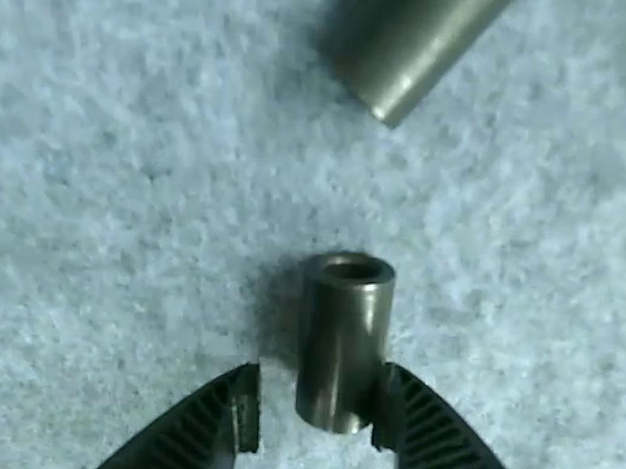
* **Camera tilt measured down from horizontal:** 70°
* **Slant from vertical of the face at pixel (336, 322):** 74°
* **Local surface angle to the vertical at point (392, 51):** 79°
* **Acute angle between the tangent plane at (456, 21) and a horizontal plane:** 12°
